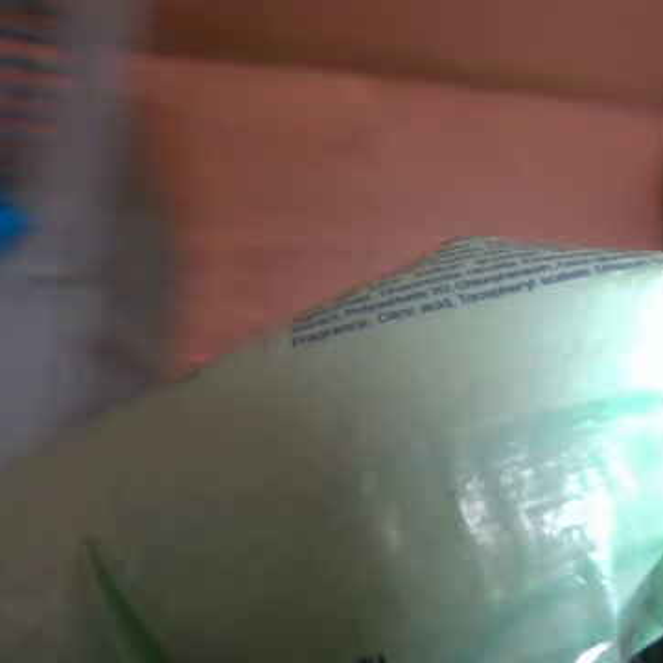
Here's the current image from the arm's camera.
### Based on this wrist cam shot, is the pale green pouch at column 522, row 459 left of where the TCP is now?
No.

